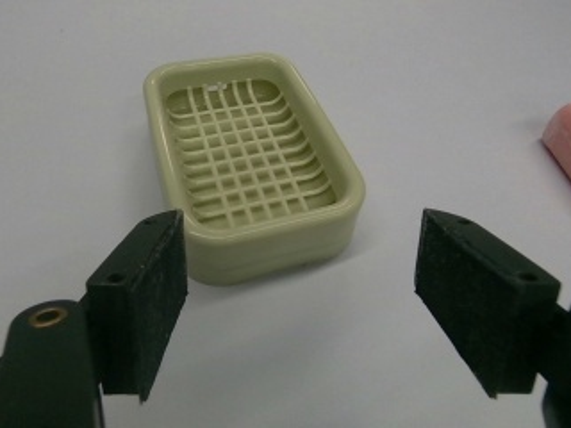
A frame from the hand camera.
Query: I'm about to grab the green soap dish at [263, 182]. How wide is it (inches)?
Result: 3.3in
